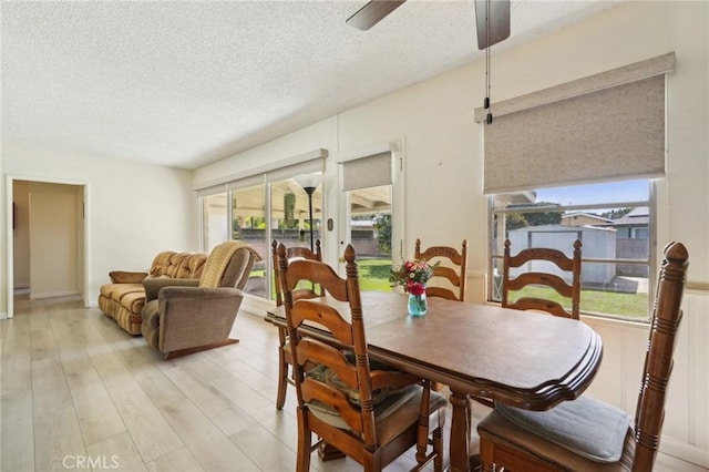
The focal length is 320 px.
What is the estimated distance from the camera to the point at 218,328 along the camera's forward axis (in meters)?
3.28

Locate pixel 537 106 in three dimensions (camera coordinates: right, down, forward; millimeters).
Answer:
(1232, -868, 2150)

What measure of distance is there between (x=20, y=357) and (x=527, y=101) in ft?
16.0

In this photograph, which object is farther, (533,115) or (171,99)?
(171,99)

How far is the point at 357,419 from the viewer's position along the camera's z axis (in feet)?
3.65

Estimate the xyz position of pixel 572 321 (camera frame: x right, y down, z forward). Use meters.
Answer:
(1.02, 0.40, 1.50)

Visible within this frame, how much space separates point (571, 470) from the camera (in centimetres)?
97

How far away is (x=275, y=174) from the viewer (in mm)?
4375

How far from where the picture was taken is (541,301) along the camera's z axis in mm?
1812

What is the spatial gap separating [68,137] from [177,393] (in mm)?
3985

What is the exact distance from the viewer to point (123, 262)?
5484 millimetres

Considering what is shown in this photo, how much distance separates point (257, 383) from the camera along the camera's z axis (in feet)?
8.30

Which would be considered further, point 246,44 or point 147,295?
point 147,295

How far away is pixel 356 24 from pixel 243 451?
2262 mm

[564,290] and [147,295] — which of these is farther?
[147,295]

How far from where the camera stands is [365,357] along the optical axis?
1.05 meters

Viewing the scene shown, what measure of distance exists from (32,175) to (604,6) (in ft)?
22.1

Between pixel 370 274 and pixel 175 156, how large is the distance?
3.98 m

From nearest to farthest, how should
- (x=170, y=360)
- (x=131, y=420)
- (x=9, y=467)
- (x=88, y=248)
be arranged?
(x=9, y=467) → (x=131, y=420) → (x=170, y=360) → (x=88, y=248)

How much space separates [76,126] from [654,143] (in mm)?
5441

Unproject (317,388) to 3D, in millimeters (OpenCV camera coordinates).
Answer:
(-143, 585, 1229)

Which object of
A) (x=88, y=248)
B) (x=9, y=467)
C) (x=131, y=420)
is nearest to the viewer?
(x=9, y=467)

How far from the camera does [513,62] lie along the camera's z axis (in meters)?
2.29
